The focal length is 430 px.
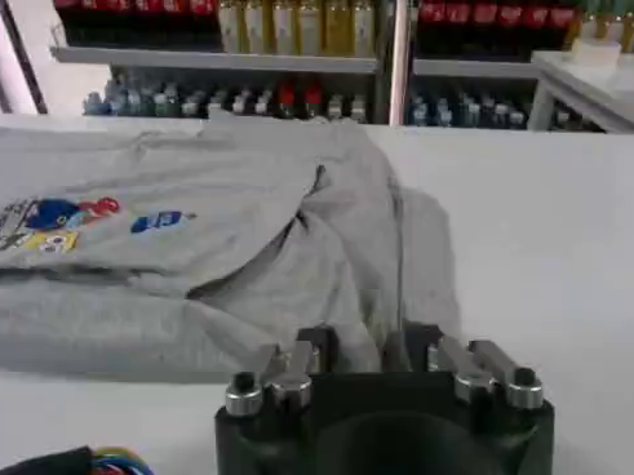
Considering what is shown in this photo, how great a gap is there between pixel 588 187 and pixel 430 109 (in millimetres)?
1013

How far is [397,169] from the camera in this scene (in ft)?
1.390

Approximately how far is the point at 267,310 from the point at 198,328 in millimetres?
41

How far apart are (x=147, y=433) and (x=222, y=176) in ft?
0.853

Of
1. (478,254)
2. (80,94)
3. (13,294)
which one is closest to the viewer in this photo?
(13,294)

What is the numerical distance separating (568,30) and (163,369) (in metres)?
1.340

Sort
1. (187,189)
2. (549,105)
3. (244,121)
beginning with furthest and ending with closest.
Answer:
(549,105), (244,121), (187,189)

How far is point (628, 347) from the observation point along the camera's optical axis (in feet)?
0.745

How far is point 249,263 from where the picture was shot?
29.4 centimetres

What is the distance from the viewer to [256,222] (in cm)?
33.3

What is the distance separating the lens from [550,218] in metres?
0.343

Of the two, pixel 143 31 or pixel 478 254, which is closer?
pixel 478 254

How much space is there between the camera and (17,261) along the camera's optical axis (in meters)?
0.295

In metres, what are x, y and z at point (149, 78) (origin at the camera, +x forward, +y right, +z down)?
(1.447, -0.539, -0.515)

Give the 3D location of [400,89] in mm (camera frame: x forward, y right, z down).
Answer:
(1121, 223, -391)

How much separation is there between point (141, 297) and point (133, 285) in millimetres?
26

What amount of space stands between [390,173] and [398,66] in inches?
30.58

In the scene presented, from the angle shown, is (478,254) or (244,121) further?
(244,121)

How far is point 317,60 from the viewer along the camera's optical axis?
3.854ft

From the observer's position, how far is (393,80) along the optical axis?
1097 millimetres

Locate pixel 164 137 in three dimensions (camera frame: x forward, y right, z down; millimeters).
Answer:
(483, -164, -108)

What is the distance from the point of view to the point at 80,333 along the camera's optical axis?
23.9 centimetres

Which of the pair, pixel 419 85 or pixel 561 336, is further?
pixel 419 85
